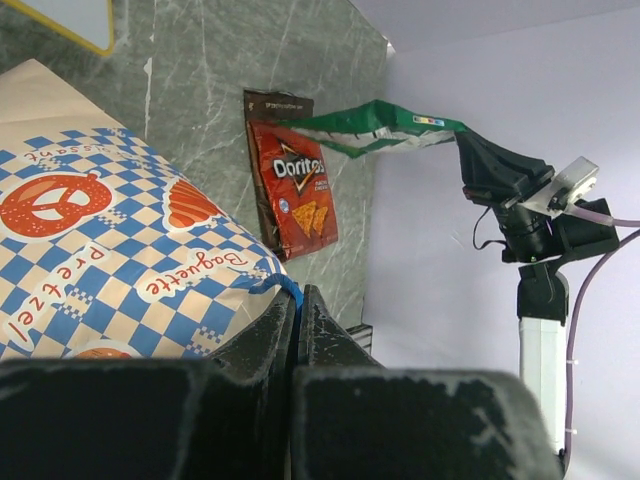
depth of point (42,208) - 7.6 in.
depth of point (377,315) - 40.2 in.
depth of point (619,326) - 28.5 in.
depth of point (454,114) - 35.6 in.
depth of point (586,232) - 19.2 in.
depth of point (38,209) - 7.6 in.
